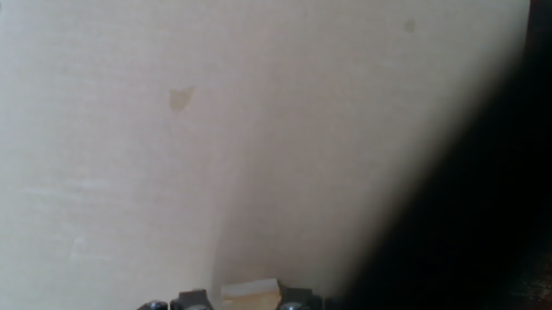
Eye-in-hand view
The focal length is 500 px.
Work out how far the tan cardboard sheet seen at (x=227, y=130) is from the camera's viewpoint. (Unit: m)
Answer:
0.276 metres
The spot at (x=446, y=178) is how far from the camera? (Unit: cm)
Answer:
28.4 centimetres
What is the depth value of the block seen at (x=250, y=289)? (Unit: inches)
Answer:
9.9 inches
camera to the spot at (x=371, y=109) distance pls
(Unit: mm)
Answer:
281 millimetres
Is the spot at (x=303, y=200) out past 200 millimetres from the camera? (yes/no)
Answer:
yes
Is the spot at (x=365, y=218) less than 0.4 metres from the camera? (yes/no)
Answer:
yes
